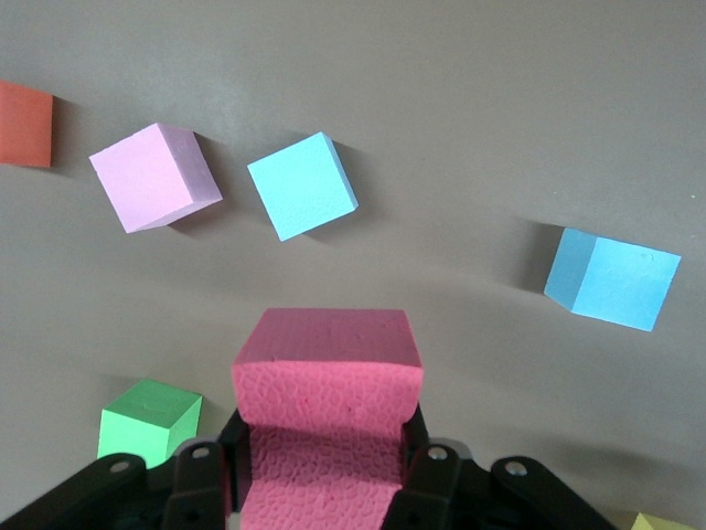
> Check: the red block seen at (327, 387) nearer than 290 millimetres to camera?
Yes.
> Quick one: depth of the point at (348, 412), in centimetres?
Approximately 13.1 centimetres.
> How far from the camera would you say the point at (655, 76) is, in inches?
Approximately 13.1 inches.
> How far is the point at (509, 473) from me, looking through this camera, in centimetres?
Approximately 10.6 centimetres.
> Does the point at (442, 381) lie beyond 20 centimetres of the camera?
Yes.
